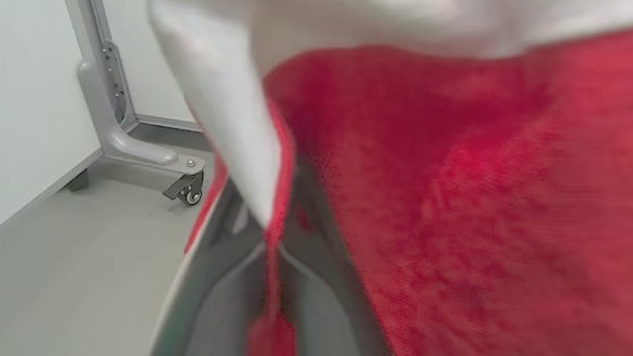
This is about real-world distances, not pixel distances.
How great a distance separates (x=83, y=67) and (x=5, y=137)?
0.18 meters

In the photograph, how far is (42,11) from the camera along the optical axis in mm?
762

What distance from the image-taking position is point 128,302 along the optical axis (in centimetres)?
76.8

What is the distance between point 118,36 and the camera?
3.134ft

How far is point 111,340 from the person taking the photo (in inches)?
28.22

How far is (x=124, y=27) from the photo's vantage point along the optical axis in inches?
36.91

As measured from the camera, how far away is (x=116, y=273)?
81.5 centimetres

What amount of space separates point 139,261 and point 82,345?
15.9 cm

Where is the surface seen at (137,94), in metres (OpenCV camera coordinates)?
(-0.358, -0.168, 1.027)

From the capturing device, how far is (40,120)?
805 millimetres

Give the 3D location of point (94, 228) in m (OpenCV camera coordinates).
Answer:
(-0.387, 0.089, 0.904)

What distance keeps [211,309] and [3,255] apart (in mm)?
957

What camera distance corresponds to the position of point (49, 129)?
82.6cm

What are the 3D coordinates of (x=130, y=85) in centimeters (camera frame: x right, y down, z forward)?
(-37.3, -18.5, 102.2)

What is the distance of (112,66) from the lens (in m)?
0.99
